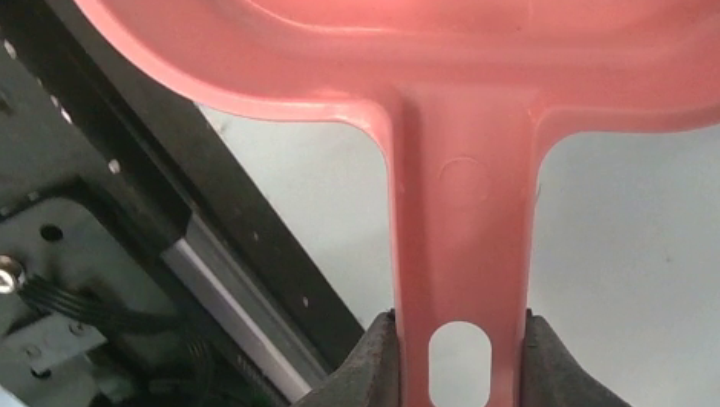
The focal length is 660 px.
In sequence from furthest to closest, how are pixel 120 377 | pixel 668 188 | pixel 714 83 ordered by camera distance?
pixel 120 377 → pixel 668 188 → pixel 714 83

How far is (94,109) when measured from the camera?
21.6 cm

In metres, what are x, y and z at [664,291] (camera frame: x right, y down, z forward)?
(0.122, 0.035, 0.248)

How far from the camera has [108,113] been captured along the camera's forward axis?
0.720ft

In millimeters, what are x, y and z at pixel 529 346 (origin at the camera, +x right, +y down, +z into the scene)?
(32, 27, 119)

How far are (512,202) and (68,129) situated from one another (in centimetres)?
14.9

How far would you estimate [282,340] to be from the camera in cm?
25.8

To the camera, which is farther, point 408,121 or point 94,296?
point 94,296

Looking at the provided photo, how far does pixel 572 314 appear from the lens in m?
0.252

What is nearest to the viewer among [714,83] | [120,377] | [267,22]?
[714,83]

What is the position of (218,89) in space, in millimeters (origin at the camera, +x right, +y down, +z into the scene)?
(-22, -18, 114)

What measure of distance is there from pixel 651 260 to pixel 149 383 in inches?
7.48

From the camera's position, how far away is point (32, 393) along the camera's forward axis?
254mm

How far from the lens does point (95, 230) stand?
22.3 cm

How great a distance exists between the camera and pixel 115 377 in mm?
247

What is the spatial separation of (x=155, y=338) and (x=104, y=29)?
0.154 m

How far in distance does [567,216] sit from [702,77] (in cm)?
12.4

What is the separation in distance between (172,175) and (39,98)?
0.044 metres

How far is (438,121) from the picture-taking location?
0.112 m

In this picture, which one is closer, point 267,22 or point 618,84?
point 618,84

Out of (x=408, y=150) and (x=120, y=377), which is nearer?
(x=408, y=150)

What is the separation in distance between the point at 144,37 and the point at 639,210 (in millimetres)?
181

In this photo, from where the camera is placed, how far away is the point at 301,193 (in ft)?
0.739
